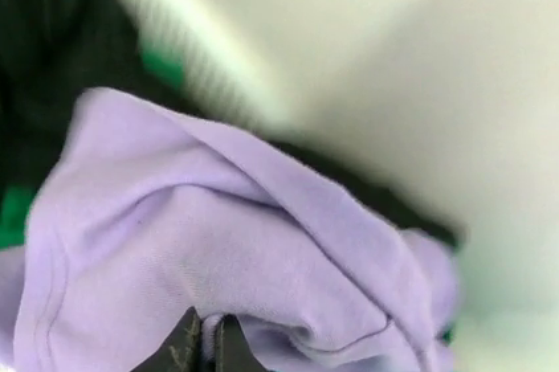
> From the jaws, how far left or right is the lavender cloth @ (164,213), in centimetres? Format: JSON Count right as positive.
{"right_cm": -1.5}
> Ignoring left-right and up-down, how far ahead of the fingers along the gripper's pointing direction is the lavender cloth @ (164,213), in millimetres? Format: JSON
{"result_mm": 33}
